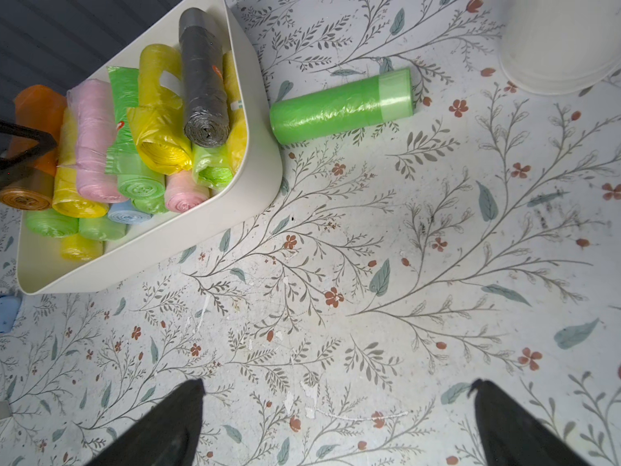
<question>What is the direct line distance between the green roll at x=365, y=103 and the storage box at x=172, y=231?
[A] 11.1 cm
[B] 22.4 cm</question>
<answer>[B] 22.4 cm</answer>
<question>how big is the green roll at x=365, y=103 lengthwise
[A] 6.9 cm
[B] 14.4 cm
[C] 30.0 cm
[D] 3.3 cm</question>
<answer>[B] 14.4 cm</answer>
